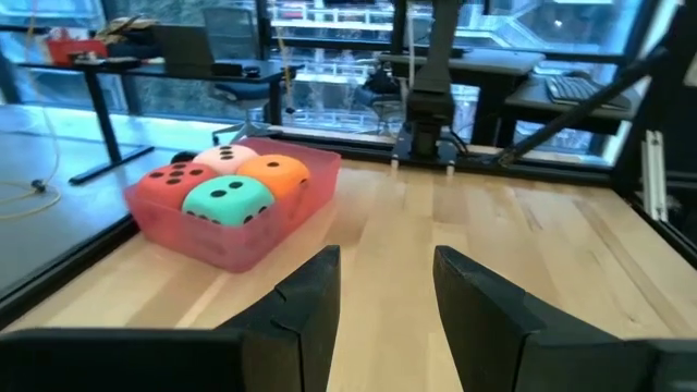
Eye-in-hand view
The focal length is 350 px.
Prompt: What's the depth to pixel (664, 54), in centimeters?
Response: 52.9 cm

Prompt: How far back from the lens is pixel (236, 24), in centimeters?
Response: 284.2 cm

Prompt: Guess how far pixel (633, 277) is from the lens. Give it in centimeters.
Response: 42.1 cm

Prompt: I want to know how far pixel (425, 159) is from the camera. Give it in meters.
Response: 0.675 m

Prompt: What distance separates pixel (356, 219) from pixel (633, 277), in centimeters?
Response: 35.2 cm

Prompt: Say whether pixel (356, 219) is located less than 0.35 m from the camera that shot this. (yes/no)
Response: no

